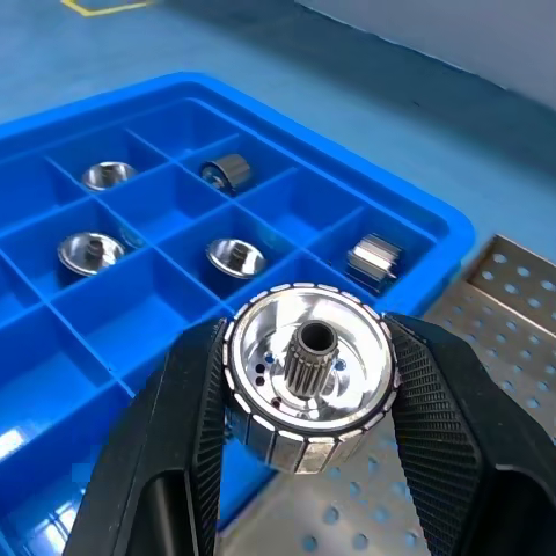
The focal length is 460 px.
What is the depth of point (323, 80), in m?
0.484
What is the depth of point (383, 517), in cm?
19.1
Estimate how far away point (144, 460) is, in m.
0.060
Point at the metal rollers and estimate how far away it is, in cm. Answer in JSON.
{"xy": [309, 375], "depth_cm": 8.1}
